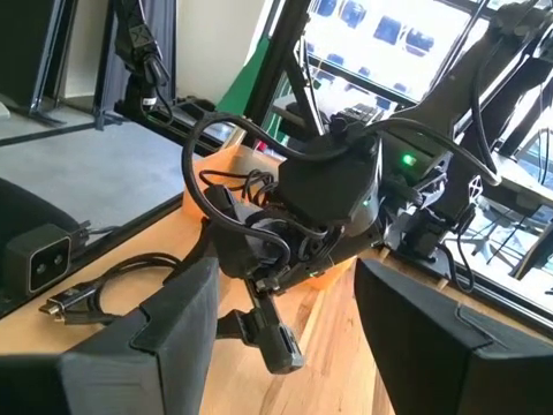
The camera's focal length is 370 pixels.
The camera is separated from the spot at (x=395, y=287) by 3.4 in.
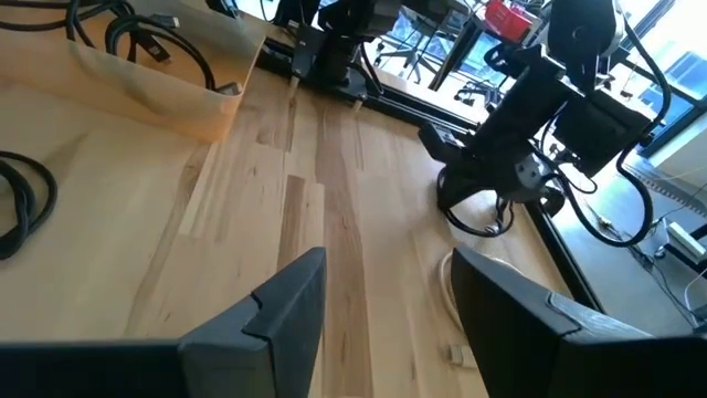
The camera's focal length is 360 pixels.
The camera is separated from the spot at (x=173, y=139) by 14.7 in.
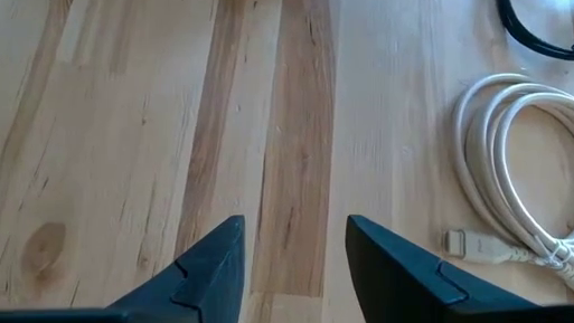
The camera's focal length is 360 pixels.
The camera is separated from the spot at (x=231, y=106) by 9.0 in.
